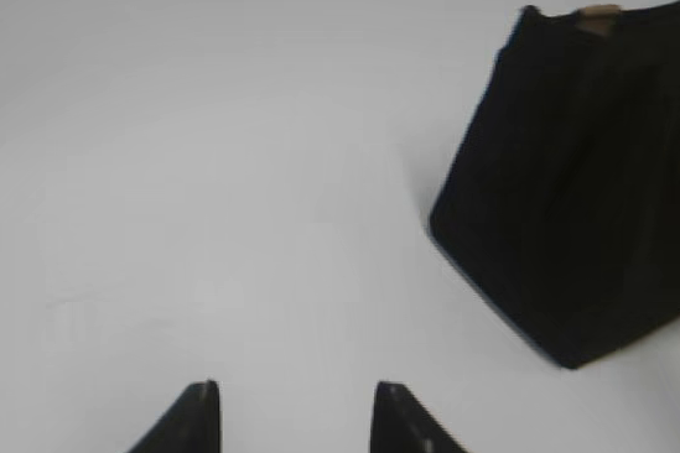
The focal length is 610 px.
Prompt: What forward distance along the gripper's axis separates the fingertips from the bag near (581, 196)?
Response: 0.247 meters

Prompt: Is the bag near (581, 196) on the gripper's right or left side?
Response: right

